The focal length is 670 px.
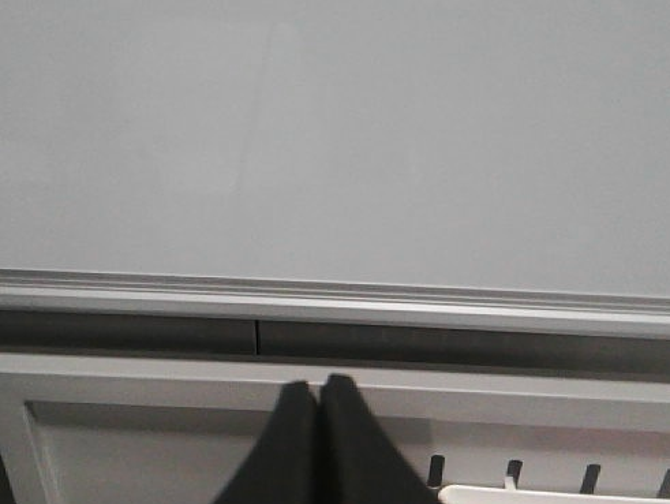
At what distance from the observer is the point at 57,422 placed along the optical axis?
349 mm

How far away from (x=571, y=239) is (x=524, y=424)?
4.02 inches

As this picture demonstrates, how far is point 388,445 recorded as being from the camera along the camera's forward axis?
8.9cm

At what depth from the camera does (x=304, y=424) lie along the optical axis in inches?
3.73

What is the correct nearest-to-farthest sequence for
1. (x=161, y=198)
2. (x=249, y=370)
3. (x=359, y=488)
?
(x=359, y=488) → (x=161, y=198) → (x=249, y=370)

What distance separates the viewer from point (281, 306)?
11.60 inches

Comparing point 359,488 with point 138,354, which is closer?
point 359,488

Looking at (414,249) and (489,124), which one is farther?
(414,249)

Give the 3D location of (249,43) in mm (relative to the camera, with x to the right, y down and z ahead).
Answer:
(-32, -77, 247)

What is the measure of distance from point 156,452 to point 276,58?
0.22m

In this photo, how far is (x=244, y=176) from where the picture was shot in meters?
0.27

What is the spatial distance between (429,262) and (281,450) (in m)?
0.21

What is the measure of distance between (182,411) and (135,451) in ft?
0.14

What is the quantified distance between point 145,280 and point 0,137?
0.270 ft

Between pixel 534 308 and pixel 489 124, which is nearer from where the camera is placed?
pixel 489 124

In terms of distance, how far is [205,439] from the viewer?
35.3cm

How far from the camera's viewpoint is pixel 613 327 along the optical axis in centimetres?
29.7

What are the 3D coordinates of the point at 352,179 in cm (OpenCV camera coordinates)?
(0.7, -2.9, 27.1)

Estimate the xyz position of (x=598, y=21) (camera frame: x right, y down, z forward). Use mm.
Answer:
(93, -81, 238)

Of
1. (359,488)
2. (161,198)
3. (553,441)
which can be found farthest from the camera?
(553,441)

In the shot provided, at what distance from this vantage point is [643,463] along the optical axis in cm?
35.4

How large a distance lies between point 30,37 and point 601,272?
24.6cm

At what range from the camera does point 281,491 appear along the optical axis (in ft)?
0.26
